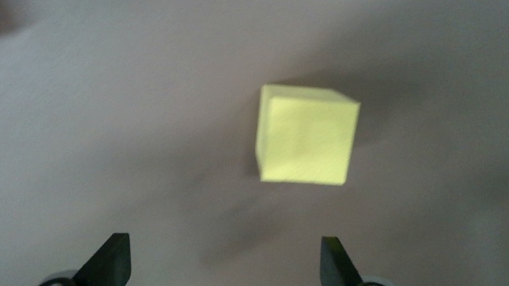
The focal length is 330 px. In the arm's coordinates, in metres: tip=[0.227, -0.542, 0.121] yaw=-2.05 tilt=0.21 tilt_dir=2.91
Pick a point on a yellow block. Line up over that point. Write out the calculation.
Yellow block: at (307, 124)
Where the gripper would land: (226, 157)
Offset right in the image ≈ 0.056 m
Offset up in the image ≈ 0.047 m
Image right, in the arm's axes = (cos(yaw), sin(yaw)) = (cos(-2.05), sin(-2.05)) = (-0.461, -0.887)
Image up, in the arm's axes = (-sin(yaw), cos(yaw)) = (0.887, -0.461)
Move = offset right × image right + offset up × image up = 0.056 × (-0.461, -0.887) + 0.047 × (0.887, -0.461) = (0.016, -0.071) m
Target = tip + move = (0.227, -0.542) + (0.016, -0.071) = (0.243, -0.613) m
Distance to move = √(0.016² + (-0.071)²) = 0.073 m
Lined up already (within 0.02 m)? 0.073 ≥ 0.02, so no
